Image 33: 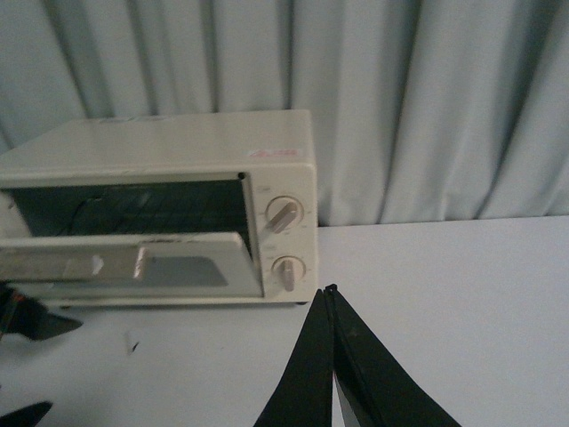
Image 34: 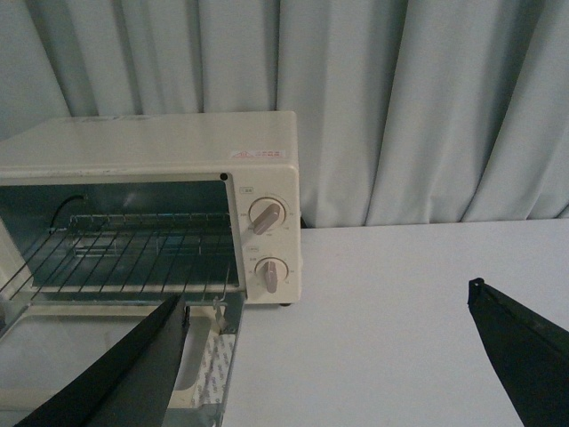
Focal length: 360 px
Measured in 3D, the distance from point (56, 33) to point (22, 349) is 38 cm.
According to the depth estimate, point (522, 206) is 59 cm from the camera.
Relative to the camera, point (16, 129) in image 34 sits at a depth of 50 cm.
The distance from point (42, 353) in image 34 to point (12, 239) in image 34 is 13 cm.
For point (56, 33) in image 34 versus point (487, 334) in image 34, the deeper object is point (56, 33) in image 34.
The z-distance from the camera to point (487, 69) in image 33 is 45 cm.
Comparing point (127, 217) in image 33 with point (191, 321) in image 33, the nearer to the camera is point (191, 321) in image 33.
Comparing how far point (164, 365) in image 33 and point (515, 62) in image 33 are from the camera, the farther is point (515, 62) in image 33.
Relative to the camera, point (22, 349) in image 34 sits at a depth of 39 cm.
